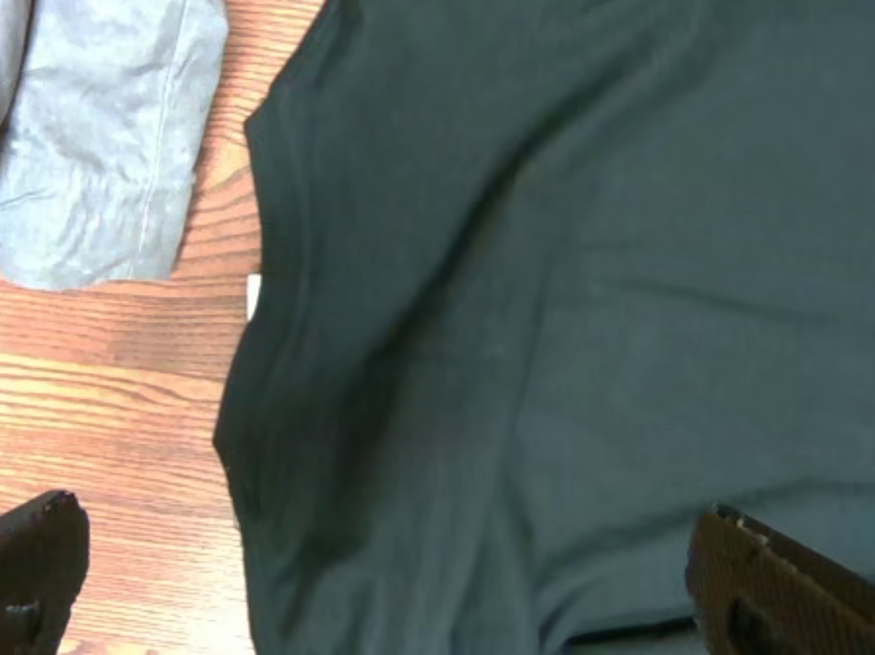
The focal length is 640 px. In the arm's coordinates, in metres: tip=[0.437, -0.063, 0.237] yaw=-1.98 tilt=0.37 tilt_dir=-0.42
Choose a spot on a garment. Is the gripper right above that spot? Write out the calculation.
Garment: at (635, 167)
Where the gripper would land: (388, 327)
Offset right in the picture ≈ 0.126 m
Offset up in the picture ≈ 0.085 m
Picture right, in the arm's axes = (cos(yaw), sin(yaw)) = (cos(-1.98), sin(-1.98)) = (-0.398, -0.917)
Picture up, in the arm's axes = (-sin(yaw), cos(yaw)) = (0.917, -0.398)
Move = offset right · picture right + offset up · picture up = 0.126 · (-0.398, -0.917) + 0.085 · (0.917, -0.398) = (0.028, -0.149) m
New position = tip + move = (0.437, -0.063) + (0.028, -0.149) = (0.465, -0.212) m
Length of the move = √(0.028² + (-0.149)²) = 0.152 m
Lined up (within 0.02 m)? 0.152 ≥ 0.02, so no
